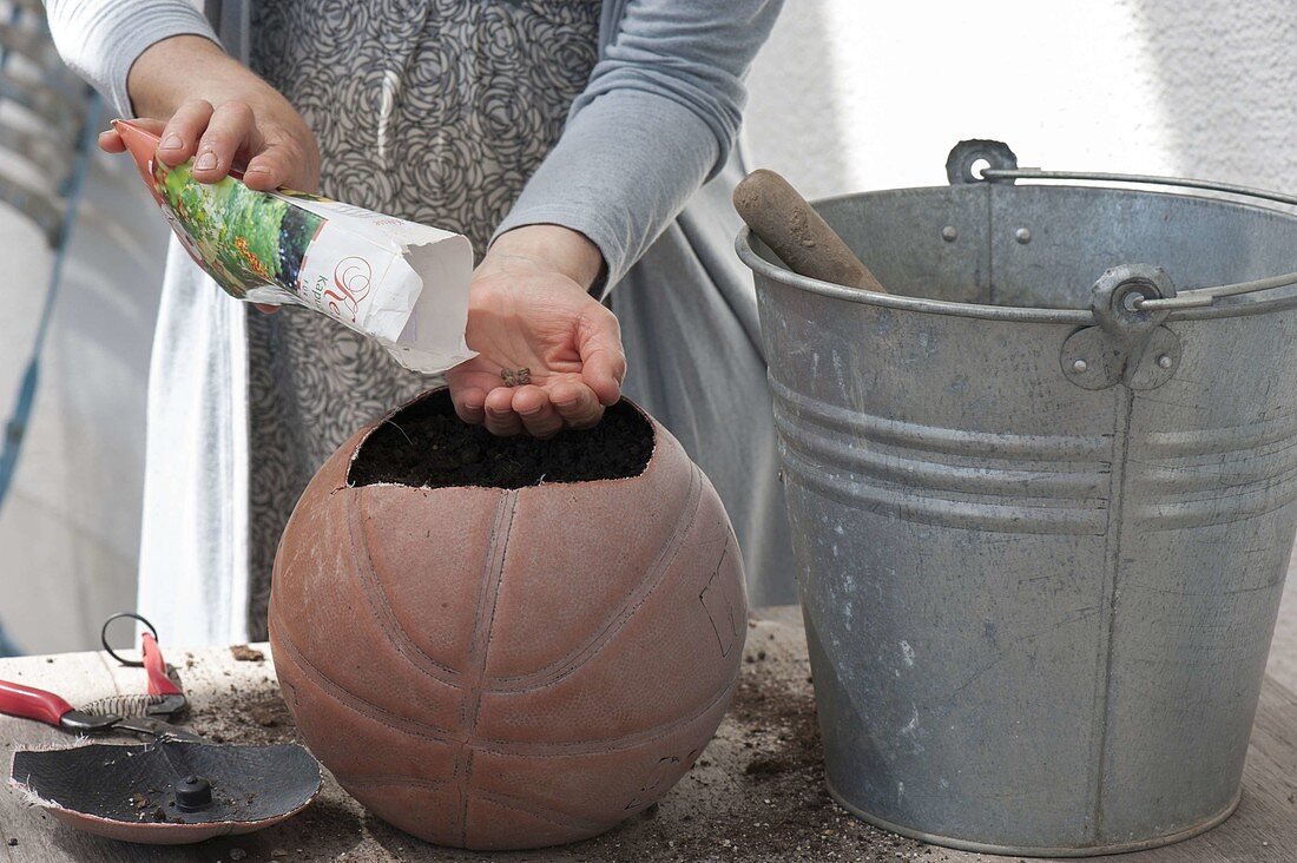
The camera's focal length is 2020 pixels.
Please tell me the depth of the surface at (210, 368) as seen from the camera. Measure in cm. Format: JSON

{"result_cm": 121.5}

How much distance separates the camera from the seed packet at (321, 257)? Measure in cm. Format: JSON

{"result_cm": 86.1}

What's the depth of the surface at (625, 742) in this frame? Measure in cm. Format: JSON

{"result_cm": 83.6}

Need depth of the surface at (1067, 449) from the camera. Measure in cm. Format: JSON

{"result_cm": 83.3}

Estimate depth: the surface at (1028, 651). Measure in cm. Format: JSON

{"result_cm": 86.2}

